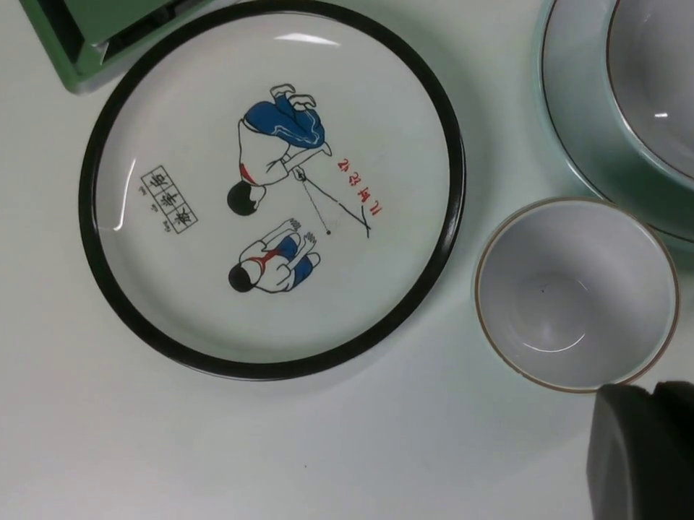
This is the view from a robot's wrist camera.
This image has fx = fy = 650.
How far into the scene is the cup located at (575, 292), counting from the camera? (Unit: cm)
30.1
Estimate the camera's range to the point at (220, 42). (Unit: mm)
337
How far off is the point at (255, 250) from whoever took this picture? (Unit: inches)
12.8
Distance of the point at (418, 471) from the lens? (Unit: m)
0.299
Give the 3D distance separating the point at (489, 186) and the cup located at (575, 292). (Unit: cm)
6.6
